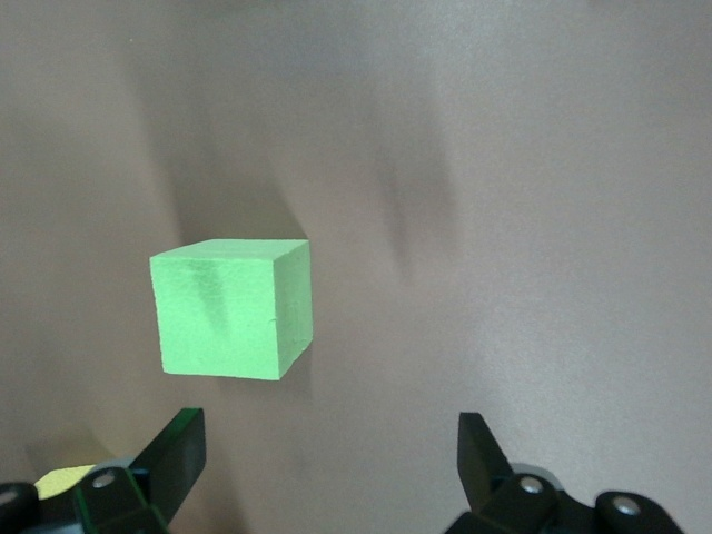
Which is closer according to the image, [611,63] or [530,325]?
[611,63]

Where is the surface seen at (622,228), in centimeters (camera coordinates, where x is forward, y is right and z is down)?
(21.8, 13.4, -2.2)

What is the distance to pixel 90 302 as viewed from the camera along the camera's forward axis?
27.6cm

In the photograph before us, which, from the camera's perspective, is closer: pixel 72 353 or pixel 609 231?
pixel 609 231

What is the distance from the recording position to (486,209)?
0.226m

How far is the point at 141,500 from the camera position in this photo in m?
0.095

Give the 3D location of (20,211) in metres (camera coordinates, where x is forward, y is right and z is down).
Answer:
(0.269, -0.214, -0.038)

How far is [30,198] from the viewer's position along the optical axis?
266 mm

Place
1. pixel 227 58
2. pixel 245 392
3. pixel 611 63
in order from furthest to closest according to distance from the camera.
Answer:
pixel 245 392 > pixel 227 58 > pixel 611 63

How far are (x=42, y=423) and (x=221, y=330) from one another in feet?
0.684

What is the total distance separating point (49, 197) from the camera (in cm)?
26.4

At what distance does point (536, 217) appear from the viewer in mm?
223

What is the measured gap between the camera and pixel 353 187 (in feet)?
0.769

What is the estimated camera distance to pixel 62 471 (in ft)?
1.011

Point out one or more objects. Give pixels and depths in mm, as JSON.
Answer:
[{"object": "green block", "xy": [230, 309], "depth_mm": 197}]

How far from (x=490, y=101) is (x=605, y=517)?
185 millimetres

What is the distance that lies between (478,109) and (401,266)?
3.55 inches

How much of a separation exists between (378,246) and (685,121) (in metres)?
0.160
